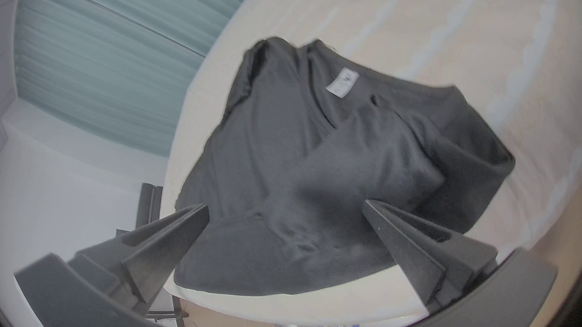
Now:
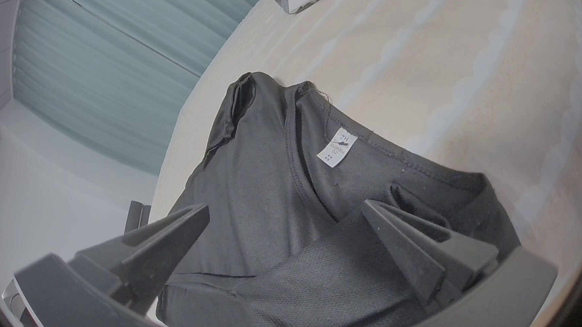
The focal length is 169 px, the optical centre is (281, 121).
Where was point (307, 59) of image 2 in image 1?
[315, 23]
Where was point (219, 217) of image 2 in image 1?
[239, 164]
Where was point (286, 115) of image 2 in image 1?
[300, 66]
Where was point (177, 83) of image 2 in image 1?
[183, 64]
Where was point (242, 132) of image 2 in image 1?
[258, 89]
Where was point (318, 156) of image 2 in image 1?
[328, 89]
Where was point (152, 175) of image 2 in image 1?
[162, 157]
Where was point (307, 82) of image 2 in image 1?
[316, 40]
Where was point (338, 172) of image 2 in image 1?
[344, 100]
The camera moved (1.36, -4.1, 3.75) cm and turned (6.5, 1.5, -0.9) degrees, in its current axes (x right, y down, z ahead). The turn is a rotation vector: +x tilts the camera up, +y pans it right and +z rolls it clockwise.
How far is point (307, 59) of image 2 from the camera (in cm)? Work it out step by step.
In image 1: (315, 23)
Lens distortion: too large to triangulate
Depth by eye ≈ 22.8 cm
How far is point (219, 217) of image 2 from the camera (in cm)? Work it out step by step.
In image 1: (239, 164)
Lens distortion: too large to triangulate
Depth by eye ≈ 21.0 cm
